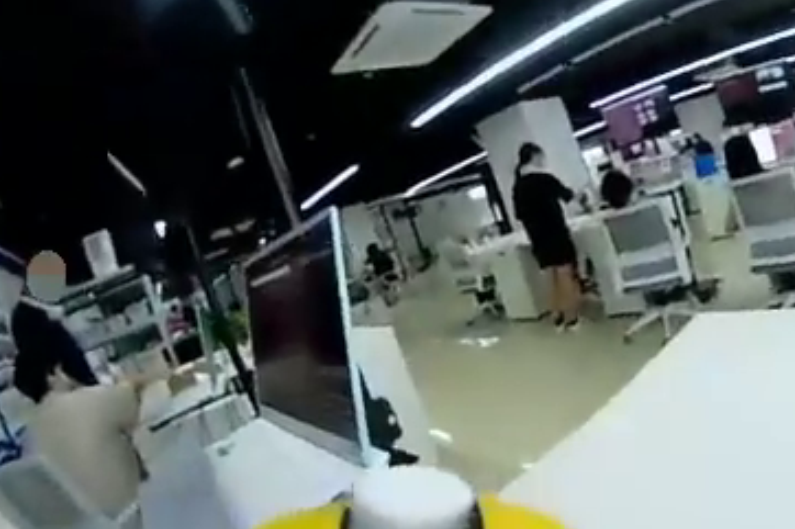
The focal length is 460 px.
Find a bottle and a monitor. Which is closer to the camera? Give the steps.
Bottle: at (416, 503), depth ≈ 11.1 cm
Monitor: at (297, 295), depth ≈ 50.2 cm
Depths: 11.1 < 50.2
Closer: bottle
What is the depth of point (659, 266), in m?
2.459
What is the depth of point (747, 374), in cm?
55.2
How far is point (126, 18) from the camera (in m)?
1.800
